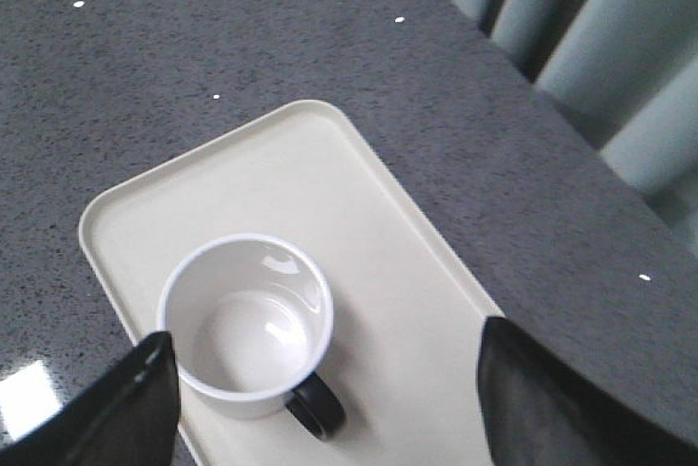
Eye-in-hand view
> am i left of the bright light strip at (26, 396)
No.
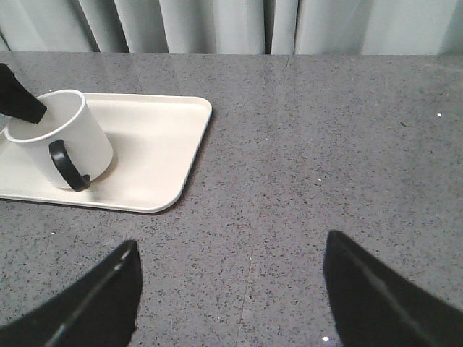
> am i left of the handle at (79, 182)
No.
